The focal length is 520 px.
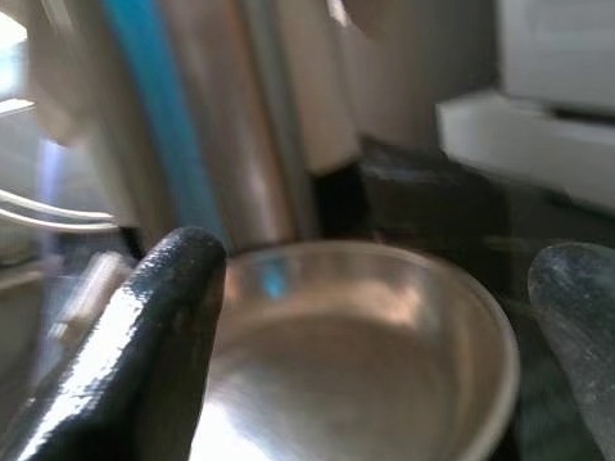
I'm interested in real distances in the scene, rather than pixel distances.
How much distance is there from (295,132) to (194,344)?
0.764 ft

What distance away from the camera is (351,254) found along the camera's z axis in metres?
0.233

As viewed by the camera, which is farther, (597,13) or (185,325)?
(597,13)

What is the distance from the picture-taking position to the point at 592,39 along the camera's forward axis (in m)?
0.350

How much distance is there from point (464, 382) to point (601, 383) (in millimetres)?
127

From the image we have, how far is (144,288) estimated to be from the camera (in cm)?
7.3

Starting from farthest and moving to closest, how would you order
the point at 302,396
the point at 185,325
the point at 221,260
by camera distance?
the point at 302,396, the point at 221,260, the point at 185,325

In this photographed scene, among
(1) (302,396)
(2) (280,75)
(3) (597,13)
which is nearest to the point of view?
(1) (302,396)

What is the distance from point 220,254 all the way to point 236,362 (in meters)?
0.160

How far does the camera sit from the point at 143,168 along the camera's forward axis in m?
0.279

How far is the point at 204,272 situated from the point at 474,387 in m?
0.142

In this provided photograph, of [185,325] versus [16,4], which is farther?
[16,4]

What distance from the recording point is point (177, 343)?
69 mm

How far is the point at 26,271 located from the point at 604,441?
1.512ft

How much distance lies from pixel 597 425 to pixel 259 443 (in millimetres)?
154

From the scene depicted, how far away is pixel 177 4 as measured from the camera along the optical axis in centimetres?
24.9

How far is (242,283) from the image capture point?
0.243 m

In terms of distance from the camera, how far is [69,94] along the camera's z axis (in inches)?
13.34

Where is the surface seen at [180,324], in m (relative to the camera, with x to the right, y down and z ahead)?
(-0.017, 0.013, 0.070)

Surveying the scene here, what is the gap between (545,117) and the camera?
0.413 meters

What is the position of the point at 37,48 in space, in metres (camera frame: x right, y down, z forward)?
(-0.171, -0.115, 0.325)

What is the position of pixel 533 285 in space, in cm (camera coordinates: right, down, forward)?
(4.1, 1.0, 9.4)

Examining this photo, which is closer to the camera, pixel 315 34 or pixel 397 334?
pixel 397 334
